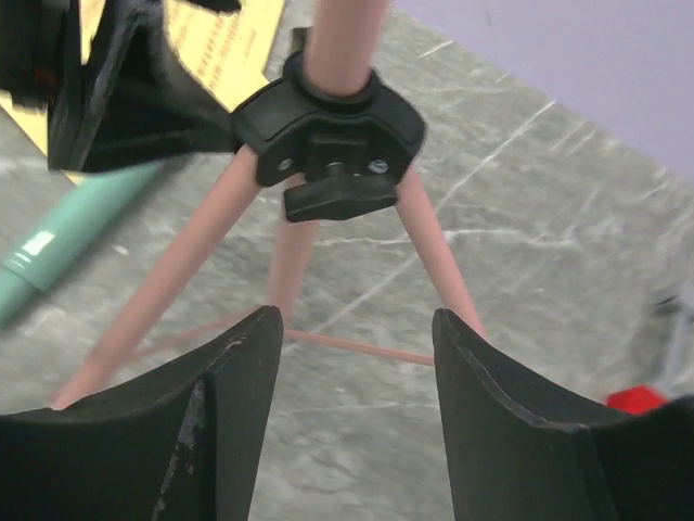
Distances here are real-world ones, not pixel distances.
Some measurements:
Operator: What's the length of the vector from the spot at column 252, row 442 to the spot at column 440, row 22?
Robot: 0.597 metres
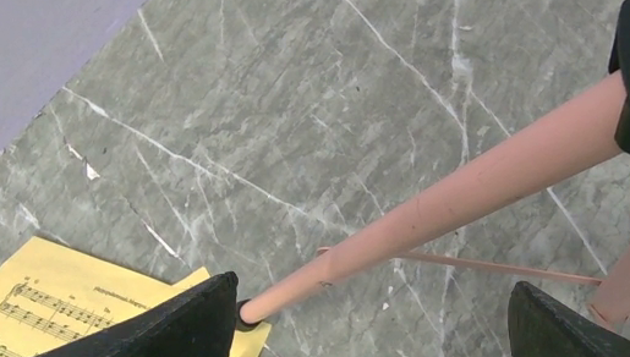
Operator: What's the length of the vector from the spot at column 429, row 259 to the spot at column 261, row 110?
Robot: 0.175 metres
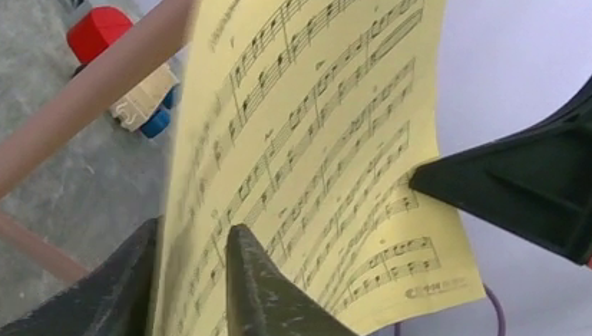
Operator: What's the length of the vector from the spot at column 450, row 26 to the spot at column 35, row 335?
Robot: 0.641 metres
